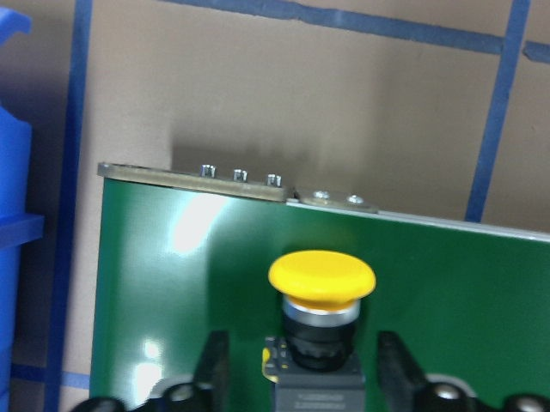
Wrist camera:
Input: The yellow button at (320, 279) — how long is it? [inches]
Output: It's about 1.8 inches long.
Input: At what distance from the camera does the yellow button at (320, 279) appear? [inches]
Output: Depth: 6.5 inches.
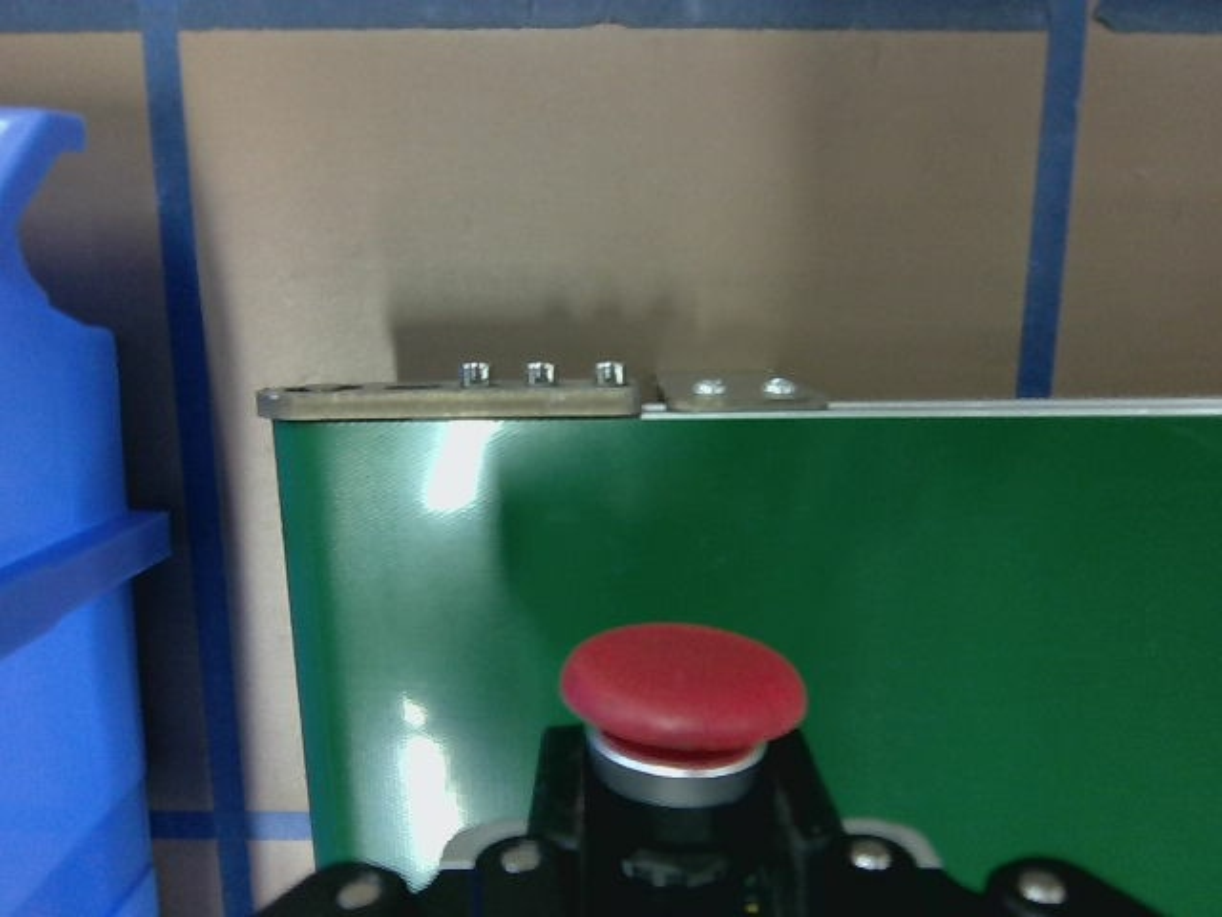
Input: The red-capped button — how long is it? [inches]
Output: It's about 1.6 inches long.
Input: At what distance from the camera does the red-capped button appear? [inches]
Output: Depth: 5.6 inches.
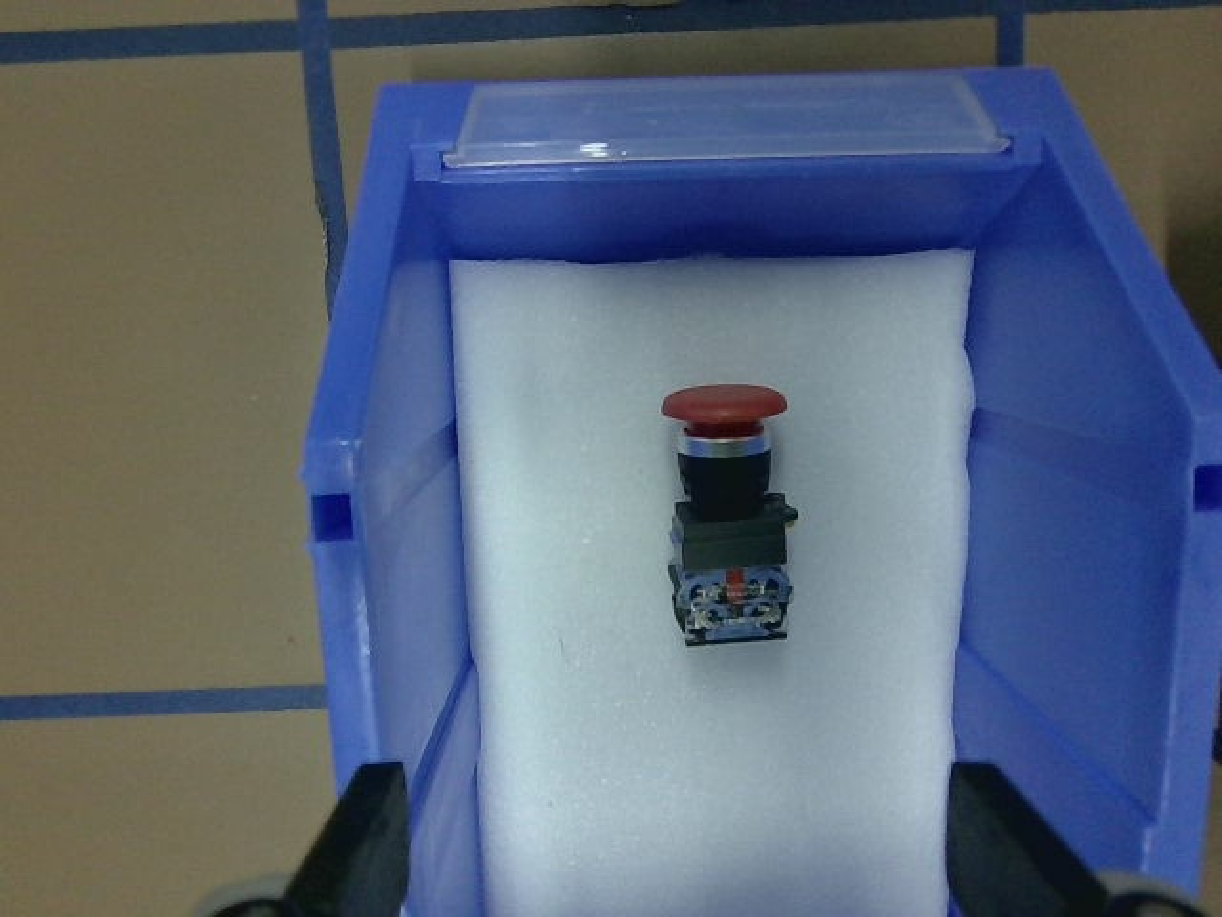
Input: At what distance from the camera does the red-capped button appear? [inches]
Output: Depth: 10.5 inches.
